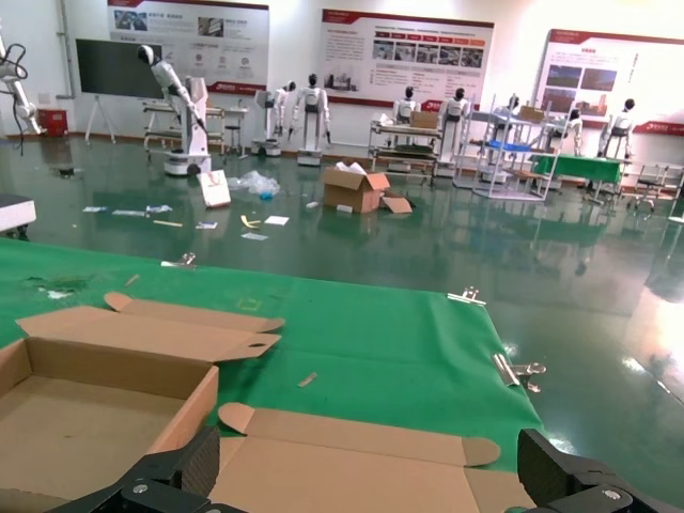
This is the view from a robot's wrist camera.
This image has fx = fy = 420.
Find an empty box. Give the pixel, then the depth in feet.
(87, 418), 1.5 feet
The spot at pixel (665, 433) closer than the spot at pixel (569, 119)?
yes
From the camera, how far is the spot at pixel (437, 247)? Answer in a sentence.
I'd say 11.9 feet.
